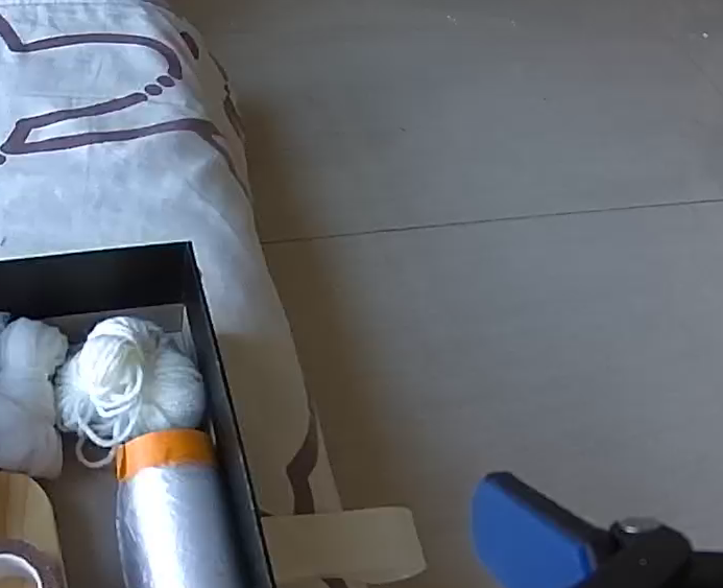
<question>The foil roll at column 174, row 546 is how far from the camera?</question>
<answer>27.8cm</answer>
<question>Say the depth of the white pouf at column 14, row 387.</question>
<answer>30.9cm</answer>
<question>the camera and the yarn ball at column 129, row 379 less than 20cm apart? Write 1 for yes and 0 for no.</question>
<answer>0</answer>
